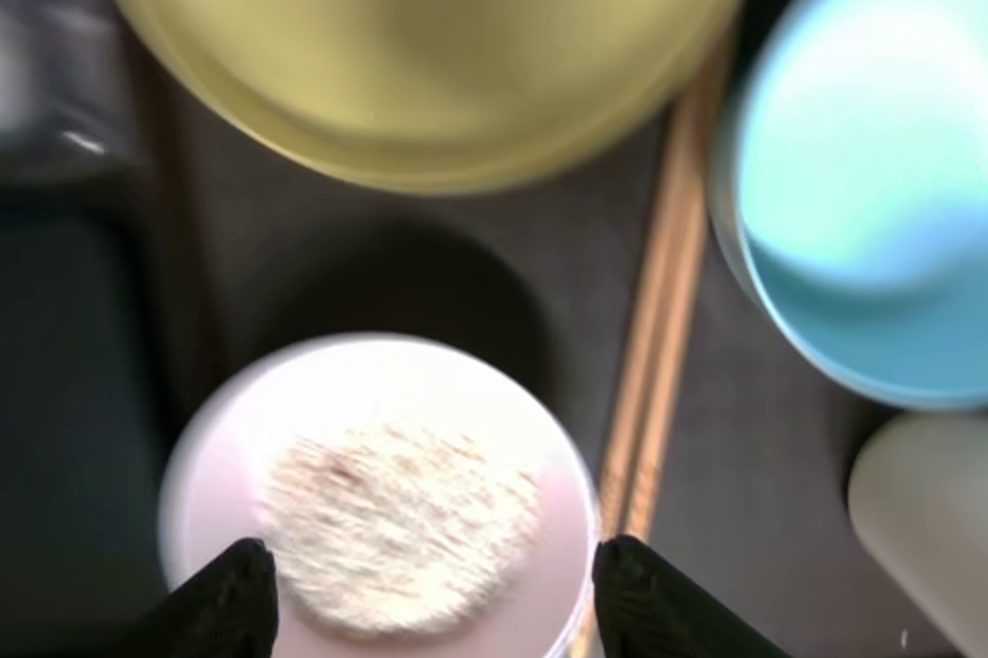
How should I move — left/right, up/down — so the gripper aims at the yellow plate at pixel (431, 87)?
1: right by 0.001 metres, then up by 0.055 metres 2: right by 0.001 metres, then down by 0.055 metres
1
Estimate the distance between the camera and the yellow plate.
1: 0.109 metres 2: 0.060 metres 3: 0.033 metres 4: 0.199 metres
4
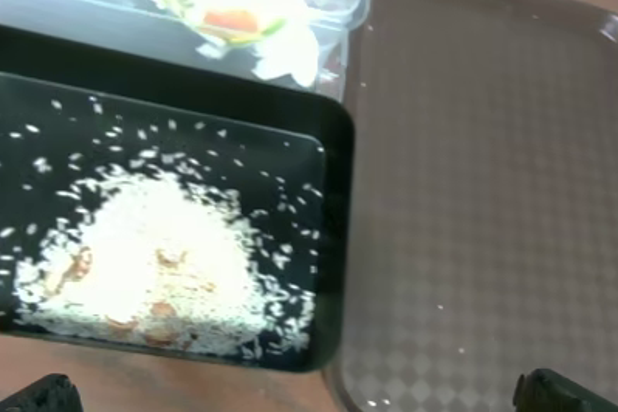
How should I move — left/right, up/down — so the gripper aims at the shallow black tray at pixel (6, 70)?
1: right by 0.198 metres, then up by 0.014 metres 2: left by 0.198 metres, then up by 0.014 metres
2
Estimate the distance between the camera and the shallow black tray at pixel (6, 70).
1: 0.343 metres 2: 0.557 metres 3: 0.902 metres
1
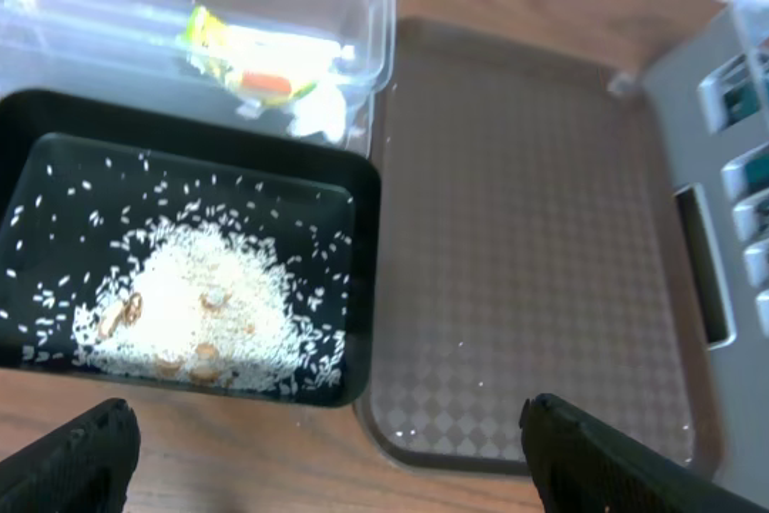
How should I move — left/right, up/down — so the gripper aims at the black tray at pixel (81, 136)?
1: left by 0.186 metres, then up by 0.001 metres 2: right by 0.186 metres, then up by 0.001 metres
1
Estimate the distance between the camera and the black tray at pixel (81, 136).
1: 0.348 metres 2: 0.186 metres
1
